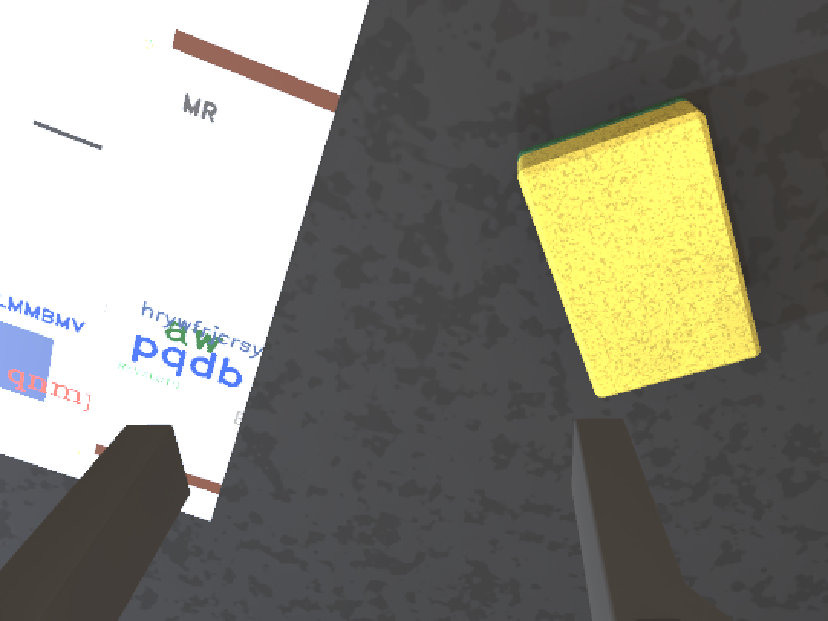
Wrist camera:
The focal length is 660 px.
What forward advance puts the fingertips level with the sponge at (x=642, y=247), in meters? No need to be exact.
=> 0.09 m
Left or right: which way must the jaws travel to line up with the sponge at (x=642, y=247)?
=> Right
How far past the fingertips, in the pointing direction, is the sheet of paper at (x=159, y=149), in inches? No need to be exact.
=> 5 in
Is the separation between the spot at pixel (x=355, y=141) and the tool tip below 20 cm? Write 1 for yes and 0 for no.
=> 1
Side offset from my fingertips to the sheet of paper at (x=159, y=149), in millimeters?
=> 92 mm left
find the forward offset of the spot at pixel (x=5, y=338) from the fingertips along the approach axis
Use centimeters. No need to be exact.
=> 12 cm
